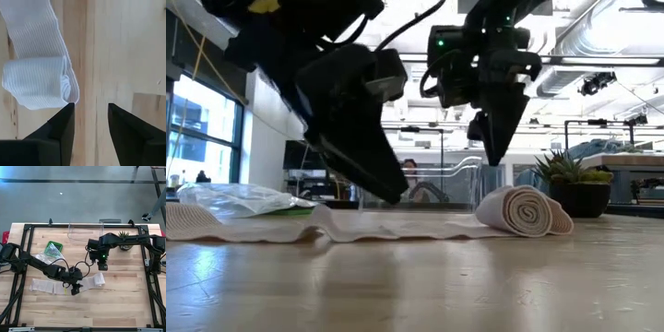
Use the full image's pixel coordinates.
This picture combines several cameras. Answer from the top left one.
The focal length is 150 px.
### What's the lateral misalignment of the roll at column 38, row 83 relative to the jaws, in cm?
Something like 5.6 cm to the left.

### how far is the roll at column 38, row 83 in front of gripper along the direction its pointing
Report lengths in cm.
6.6 cm.

